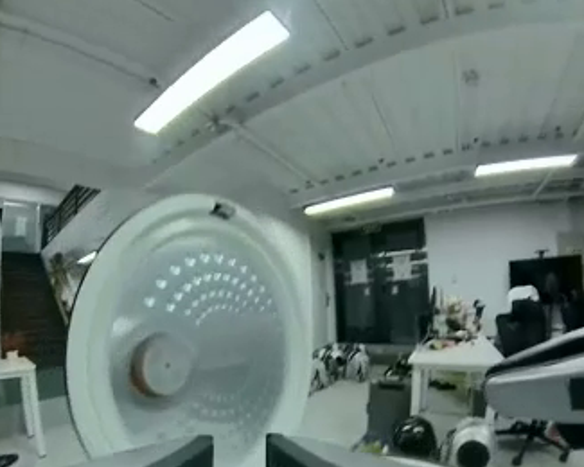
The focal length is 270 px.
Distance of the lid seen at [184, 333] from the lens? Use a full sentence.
Along the camera's viewing axis, the lid seen at [184, 333] is 180 mm out.
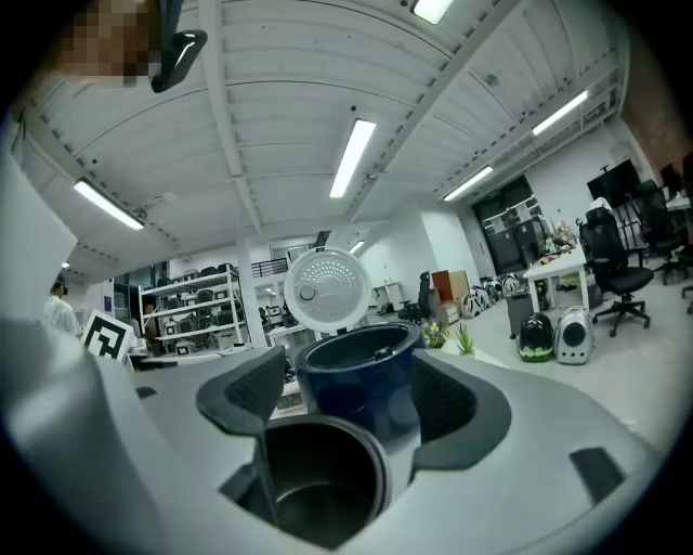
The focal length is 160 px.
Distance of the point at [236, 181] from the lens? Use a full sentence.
Along the camera's viewing axis, the point at [236, 181] is 1638 mm out.
